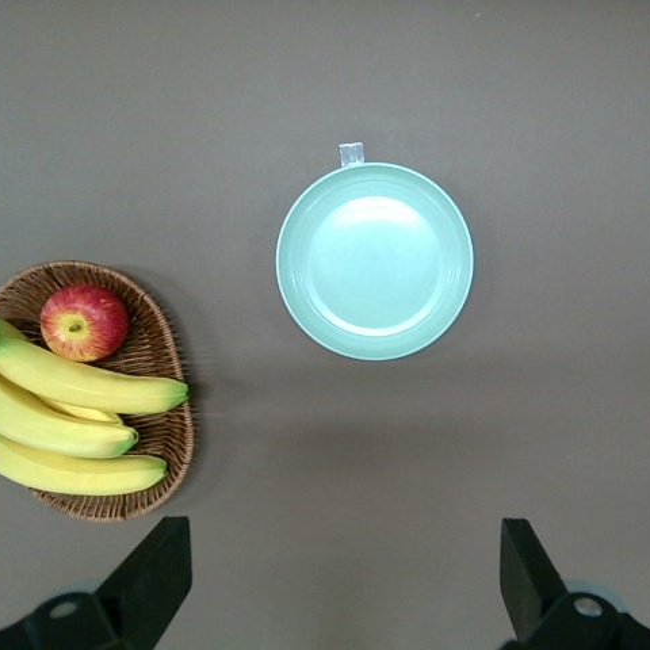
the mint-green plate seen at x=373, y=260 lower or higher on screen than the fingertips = Higher
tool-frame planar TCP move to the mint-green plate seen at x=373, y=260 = Right: 0.002 metres, then up: 0.101 metres
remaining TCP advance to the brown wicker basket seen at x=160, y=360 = 0.382 metres
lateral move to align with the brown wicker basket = Left: 0.220 metres
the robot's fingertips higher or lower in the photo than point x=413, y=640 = Higher
